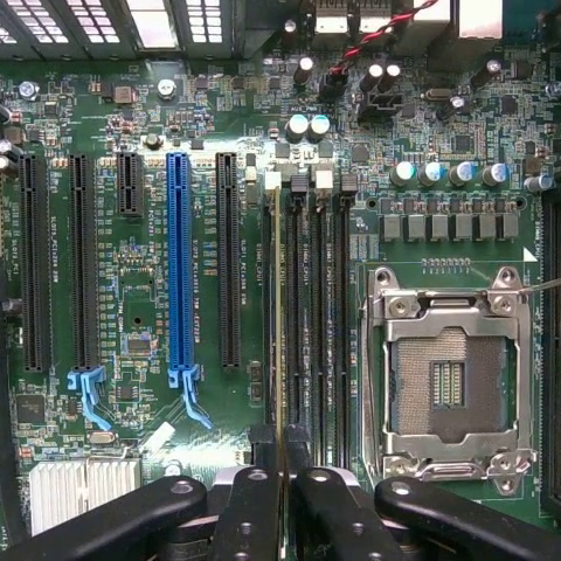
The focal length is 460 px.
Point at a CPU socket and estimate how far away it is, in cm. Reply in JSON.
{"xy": [447, 411], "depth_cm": 20.2}
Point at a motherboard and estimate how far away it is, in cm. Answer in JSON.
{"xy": [260, 240], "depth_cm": 20.0}
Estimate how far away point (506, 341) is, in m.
0.202
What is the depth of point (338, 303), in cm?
20.0
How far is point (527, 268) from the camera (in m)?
0.204
